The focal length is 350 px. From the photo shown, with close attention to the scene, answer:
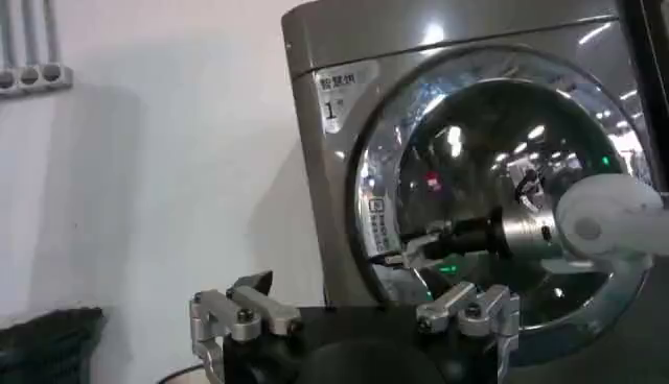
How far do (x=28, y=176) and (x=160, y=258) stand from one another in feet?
2.22

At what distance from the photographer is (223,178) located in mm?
1441

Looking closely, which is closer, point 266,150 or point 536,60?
point 536,60

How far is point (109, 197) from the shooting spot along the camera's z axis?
144.1cm

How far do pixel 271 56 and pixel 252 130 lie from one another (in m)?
0.34

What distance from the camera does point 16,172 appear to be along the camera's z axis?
1458 millimetres

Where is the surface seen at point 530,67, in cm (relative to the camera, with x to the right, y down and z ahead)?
(37.5, -24.9, 65.8)

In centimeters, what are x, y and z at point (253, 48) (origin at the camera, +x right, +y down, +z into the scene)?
(-35.7, -64.6, 149.9)

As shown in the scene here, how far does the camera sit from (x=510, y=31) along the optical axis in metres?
0.71

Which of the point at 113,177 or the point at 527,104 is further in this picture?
the point at 113,177

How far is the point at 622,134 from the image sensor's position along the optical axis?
657 mm

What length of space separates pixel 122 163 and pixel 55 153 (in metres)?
0.30

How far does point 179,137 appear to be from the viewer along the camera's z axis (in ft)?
4.80

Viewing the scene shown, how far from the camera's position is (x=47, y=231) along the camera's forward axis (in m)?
1.43

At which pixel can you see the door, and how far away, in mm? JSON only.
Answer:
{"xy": [502, 157], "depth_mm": 664}

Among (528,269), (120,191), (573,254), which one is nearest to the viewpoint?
(573,254)

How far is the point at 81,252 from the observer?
1.42m

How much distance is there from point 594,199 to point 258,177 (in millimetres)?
1215
